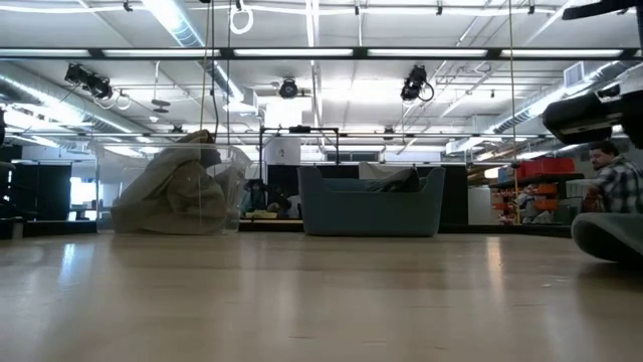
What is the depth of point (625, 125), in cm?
22.3
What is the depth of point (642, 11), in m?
0.19
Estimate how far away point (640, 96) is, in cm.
22.3
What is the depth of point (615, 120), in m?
0.25
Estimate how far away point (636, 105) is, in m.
0.23
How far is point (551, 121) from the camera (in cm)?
25.7
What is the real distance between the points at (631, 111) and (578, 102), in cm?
3.1
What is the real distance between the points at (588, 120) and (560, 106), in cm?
2.3
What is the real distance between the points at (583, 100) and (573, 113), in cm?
1.1
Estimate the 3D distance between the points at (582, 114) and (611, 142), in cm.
5.6
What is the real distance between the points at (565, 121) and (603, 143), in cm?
5.6
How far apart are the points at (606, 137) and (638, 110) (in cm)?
5.4
